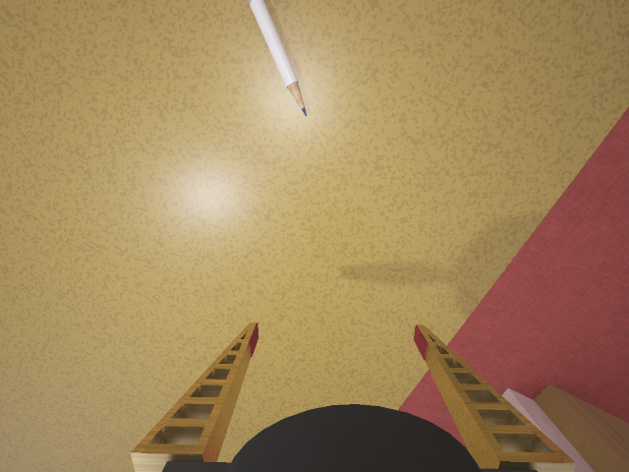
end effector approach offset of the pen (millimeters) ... 82
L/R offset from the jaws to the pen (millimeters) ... left: 41
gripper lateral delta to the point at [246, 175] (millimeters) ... left: 72
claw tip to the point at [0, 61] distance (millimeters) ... 330
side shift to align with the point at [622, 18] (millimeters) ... right: 197
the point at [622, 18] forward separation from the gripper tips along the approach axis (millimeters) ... 85
